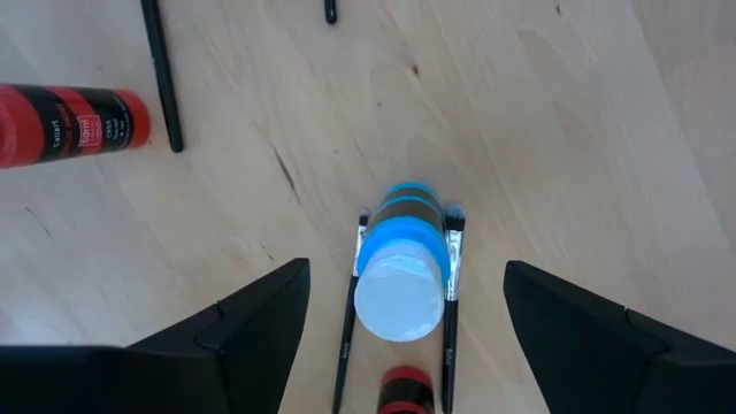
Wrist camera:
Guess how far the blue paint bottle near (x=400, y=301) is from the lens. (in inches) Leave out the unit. 4
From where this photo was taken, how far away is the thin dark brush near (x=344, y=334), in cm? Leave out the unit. 23
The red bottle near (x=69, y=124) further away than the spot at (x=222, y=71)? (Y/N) N
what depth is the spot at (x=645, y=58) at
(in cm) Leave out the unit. 17
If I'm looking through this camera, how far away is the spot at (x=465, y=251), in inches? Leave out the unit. 8
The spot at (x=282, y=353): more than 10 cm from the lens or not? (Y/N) N
